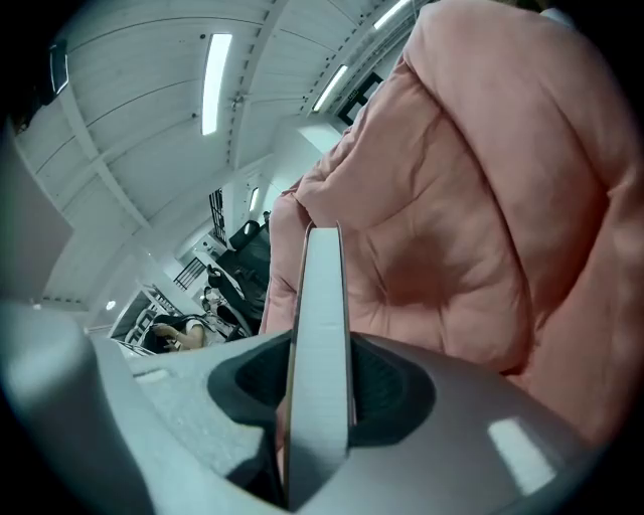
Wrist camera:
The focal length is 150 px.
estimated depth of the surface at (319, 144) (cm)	321.8
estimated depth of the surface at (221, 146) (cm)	232.8
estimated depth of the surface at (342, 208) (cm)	28.4
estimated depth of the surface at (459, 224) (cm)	14.7
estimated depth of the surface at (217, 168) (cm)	274.9
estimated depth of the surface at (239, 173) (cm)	320.6
